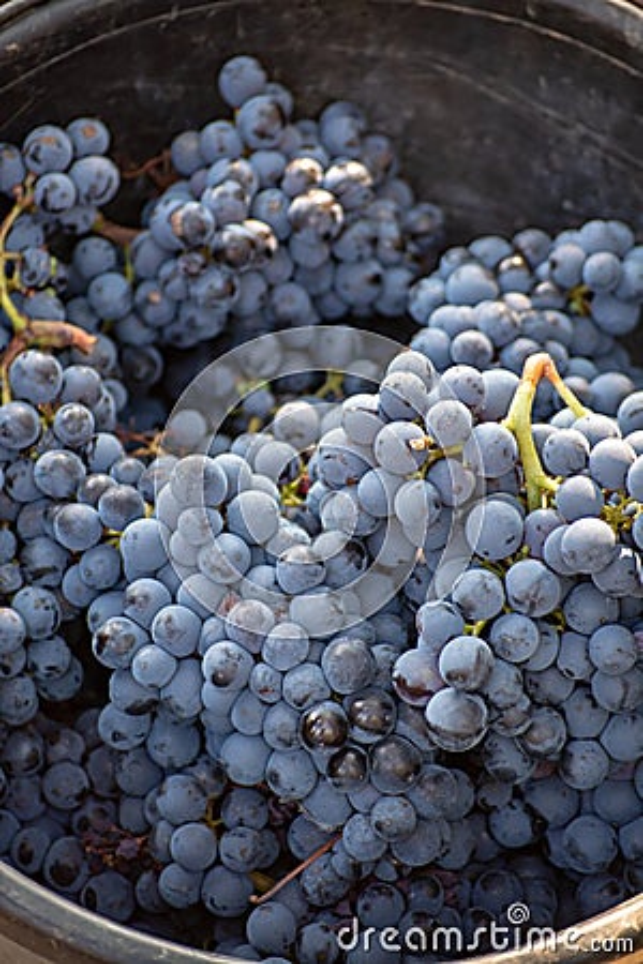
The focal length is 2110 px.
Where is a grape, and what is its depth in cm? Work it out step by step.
Location: (457, 718)
Endpoints: (440, 690), (470, 748)
Size in the image = sqrt((470 - 440)**2 + (748 - 690)**2) = 65 px
True size ~ 1.4 cm
Depth = focal length * true size / size in the image = 2110 * 1.4 / 65 = 45.4 cm
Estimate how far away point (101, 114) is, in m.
0.56
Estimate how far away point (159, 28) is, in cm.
54.8
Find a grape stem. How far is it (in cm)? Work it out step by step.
Location: (524, 423)
Endpoints: (530, 508), (541, 352)
Size in the image = sqrt((541 - 530)**2 + (508 - 352)**2) = 156 px
True size ~ 3.6 cm
Depth = focal length * true size / size in the image = 2110 * 3.6 / 156 = 48.7 cm
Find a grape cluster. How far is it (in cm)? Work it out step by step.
Location: (275, 223)
Endpoints: (133, 279), (395, 176)
Size in the image = sqrt((395 - 133)**2 + (279 - 176)**2) = 282 px
True size ~ 7.5 cm
Depth = focal length * true size / size in the image = 2110 * 7.5 / 282 = 56.1 cm
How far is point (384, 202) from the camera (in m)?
0.58
